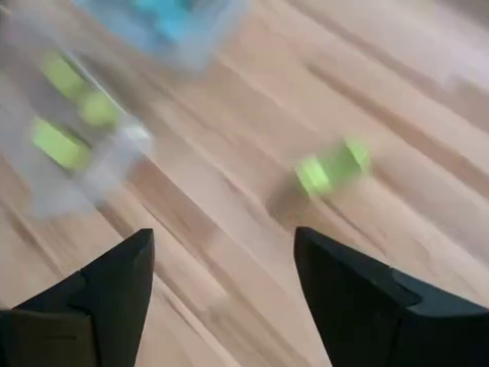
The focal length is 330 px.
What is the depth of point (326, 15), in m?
0.333
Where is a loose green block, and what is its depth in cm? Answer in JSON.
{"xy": [332, 167], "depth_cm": 31.3}
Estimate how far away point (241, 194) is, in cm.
34.6
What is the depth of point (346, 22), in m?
0.327
